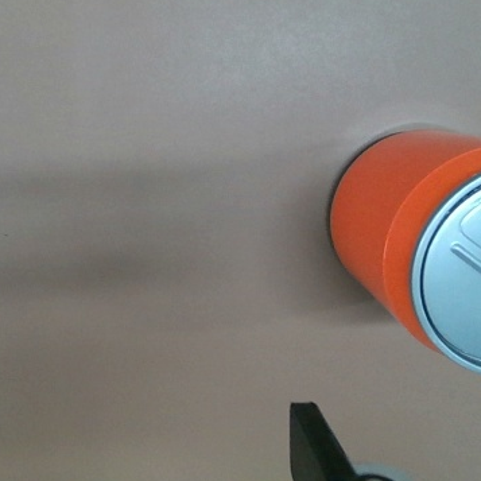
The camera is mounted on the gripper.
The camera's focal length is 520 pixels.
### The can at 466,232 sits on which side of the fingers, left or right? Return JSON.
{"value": "right"}

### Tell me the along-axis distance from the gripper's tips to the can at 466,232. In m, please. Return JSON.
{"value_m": 0.204}

